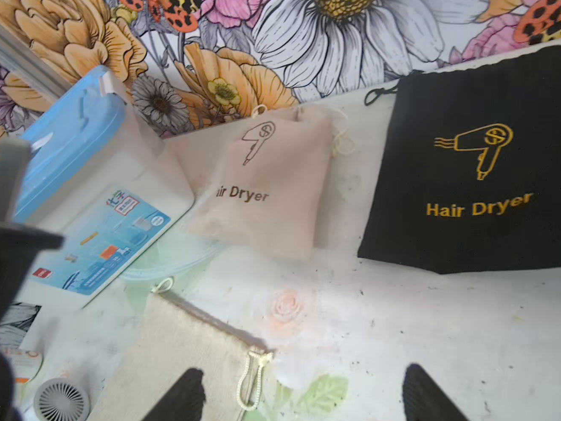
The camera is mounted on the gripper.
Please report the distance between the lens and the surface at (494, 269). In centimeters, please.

roughly 22 cm

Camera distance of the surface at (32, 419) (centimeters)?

roughly 34 cm

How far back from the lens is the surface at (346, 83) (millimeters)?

roughly 475 mm

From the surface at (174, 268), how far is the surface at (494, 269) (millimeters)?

roughly 402 mm

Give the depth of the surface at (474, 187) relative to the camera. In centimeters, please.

roughly 27 cm

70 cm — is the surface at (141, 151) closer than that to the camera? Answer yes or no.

yes

